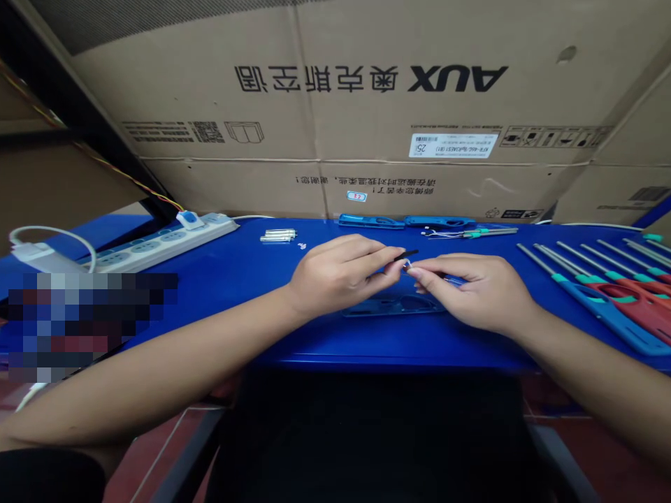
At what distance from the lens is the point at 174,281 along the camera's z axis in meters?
0.40

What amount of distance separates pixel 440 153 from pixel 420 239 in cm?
20.9

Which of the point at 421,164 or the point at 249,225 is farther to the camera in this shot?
the point at 249,225

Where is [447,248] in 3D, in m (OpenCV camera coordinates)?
(0.220, -0.007, 0.415)

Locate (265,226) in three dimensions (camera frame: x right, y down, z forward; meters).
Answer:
(-0.156, -0.076, 0.537)

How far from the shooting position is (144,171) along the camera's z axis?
20.63 inches

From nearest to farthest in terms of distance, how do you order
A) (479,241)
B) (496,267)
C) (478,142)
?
(496,267) < (478,142) < (479,241)

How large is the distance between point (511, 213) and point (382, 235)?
12.31 inches

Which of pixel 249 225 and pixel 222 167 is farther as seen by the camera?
pixel 249 225

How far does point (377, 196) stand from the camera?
478 mm

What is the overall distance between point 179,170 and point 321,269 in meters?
0.50

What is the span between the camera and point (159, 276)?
38.8 centimetres

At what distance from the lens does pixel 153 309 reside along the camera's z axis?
384 mm

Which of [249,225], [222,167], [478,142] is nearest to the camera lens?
[478,142]

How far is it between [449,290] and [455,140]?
0.36 metres

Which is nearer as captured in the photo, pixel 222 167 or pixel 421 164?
pixel 421 164

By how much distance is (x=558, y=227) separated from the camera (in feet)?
1.52

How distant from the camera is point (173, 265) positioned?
0.44m

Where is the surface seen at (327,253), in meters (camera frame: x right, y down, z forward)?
(-0.006, 0.002, 0.194)

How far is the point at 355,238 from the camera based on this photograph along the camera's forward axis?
0.693 feet

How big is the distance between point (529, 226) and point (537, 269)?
20.4 cm

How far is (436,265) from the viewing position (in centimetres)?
20.5

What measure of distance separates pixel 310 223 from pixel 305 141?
0.23 m
